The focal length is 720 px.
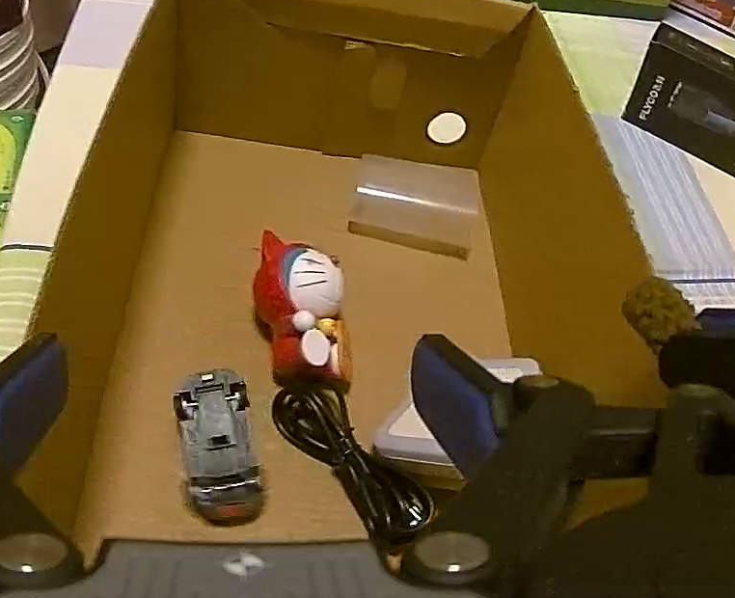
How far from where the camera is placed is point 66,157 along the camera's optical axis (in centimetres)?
40.1

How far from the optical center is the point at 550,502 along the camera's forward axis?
0.077m

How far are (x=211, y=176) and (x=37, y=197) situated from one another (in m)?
0.105

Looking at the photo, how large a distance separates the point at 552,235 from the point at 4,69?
3.020 ft

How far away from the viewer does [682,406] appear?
3.68 inches

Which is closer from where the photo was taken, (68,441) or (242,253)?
(68,441)

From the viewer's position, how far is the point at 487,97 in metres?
0.420

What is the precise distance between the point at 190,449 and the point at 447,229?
7.79 inches

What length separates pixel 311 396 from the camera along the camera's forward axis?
12.95 inches

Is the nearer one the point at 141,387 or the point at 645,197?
the point at 141,387

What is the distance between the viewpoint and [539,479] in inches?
3.19

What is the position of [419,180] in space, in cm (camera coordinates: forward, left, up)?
(41.6, -3.1, 6.8)

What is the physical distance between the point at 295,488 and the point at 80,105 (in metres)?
0.289

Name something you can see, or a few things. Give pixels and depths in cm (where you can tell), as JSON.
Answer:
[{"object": "black cable", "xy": [358, 462]}, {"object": "red Doraemon toy", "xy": [305, 298], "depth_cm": 32.9}, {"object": "white case", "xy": [416, 419]}, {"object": "grey toy car", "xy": [218, 443], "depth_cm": 28.7}, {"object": "black box", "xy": [705, 105], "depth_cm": 51.2}, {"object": "open cardboard box", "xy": [107, 177]}]

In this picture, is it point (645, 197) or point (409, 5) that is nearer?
point (409, 5)

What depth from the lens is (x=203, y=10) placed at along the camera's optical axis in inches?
14.53

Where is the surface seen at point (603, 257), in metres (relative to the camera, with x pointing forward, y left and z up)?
(0.296, -0.101, 0.015)

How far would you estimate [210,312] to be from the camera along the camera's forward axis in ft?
1.178
